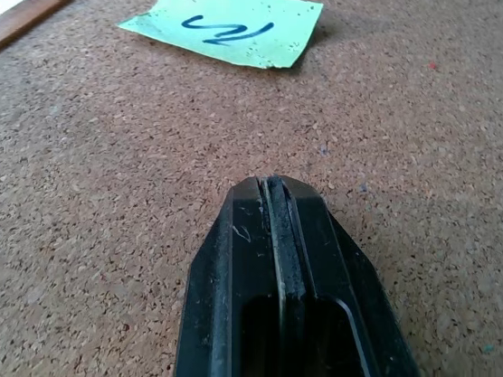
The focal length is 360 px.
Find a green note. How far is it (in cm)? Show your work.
Pixel: (239, 26)
Edges: (151, 9), (307, 39)
Size in pixels = √((307 − 151)² + (39 − 9)²) = 159 px
Actual size ≈ 7.7 cm
Distance from the camera = focal length × actual size / size in pixels = 360 × 7.7 / 159 = 17.4 cm
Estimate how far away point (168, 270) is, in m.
0.096
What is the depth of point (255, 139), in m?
0.124
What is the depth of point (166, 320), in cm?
8.9
